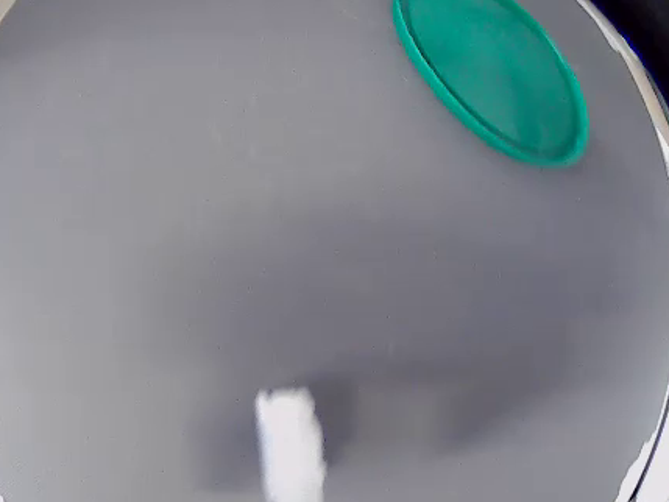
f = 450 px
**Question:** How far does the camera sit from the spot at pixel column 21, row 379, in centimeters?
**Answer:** about 8.6 cm

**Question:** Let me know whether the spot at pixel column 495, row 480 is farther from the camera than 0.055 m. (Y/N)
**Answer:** Y

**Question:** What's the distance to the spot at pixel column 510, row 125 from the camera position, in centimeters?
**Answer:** about 11.9 cm

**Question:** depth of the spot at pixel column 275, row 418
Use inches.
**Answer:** about 4.1 in

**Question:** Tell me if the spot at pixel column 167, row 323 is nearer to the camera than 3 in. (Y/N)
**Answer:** N

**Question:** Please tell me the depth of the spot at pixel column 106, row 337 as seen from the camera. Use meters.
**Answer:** about 0.093 m

